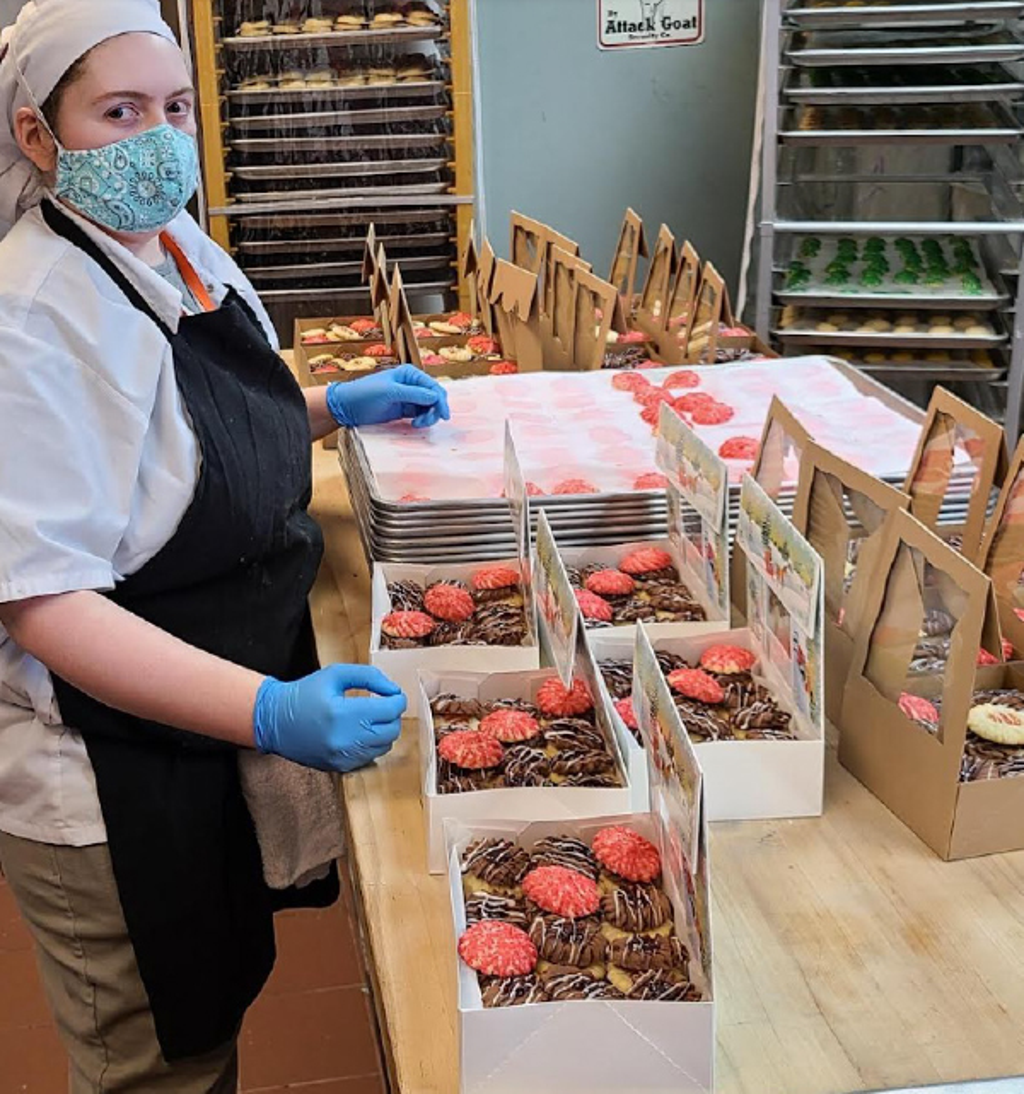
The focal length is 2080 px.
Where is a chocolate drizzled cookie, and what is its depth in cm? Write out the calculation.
Position in the image: (647, 953)
Edge pixels: (608, 953), (688, 953)
Span in pixels = 688 - 608 = 80 px
Actual span ~ 6.1 cm
Distance from the camera = focal length * actual span / span in pixels = 2080 * 6.1 / 80 = 158.6 cm
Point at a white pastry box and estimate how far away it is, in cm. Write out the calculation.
Position in the image: (739, 760)
Edge pixels: (598, 634), (820, 813)
Span in pixels = sqrt((820 - 598)**2 + (813 - 634)**2) = 285 px
Actual span ~ 24.5 cm
Distance from the camera = focal length * actual span / span in pixels = 2080 * 24.5 / 285 = 178.8 cm
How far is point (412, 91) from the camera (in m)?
3.931
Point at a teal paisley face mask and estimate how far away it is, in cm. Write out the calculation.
Position in the image: (130, 180)
Edge pixels: (53, 192), (198, 168)
Span in pixels = sqrt((198 - 53)**2 + (192 - 168)**2) = 147 px
Actual span ~ 13.3 cm
Distance from the camera = focal length * actual span / span in pixels = 2080 * 13.3 / 147 = 188.2 cm
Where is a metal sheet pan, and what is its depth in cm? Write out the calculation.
Position in the image: (908, 135)
Edge pixels: (779, 135), (1023, 130)
Span in pixels = sqrt((1023 - 779)**2 + (135 - 130)**2) = 244 px
Actual span ~ 43.9 cm
Distance from the camera = focal length * actual span / span in pixels = 2080 * 43.9 / 244 = 374.2 cm
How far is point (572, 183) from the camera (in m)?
4.614
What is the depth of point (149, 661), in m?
1.799
